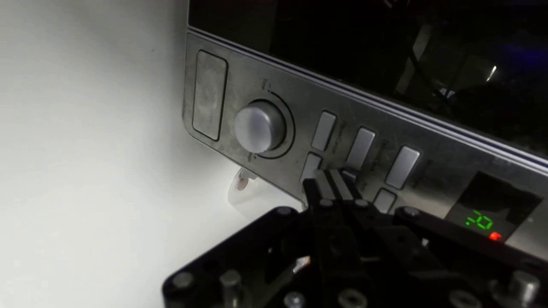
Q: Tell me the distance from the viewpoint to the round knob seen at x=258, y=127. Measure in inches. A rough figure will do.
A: 7 inches
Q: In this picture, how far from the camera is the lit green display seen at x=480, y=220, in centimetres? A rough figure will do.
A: 13 centimetres
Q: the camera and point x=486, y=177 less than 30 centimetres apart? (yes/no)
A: yes
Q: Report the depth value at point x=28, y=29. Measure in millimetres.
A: 139 millimetres
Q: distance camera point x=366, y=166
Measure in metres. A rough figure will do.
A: 0.15 metres
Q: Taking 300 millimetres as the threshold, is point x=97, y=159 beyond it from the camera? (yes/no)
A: no
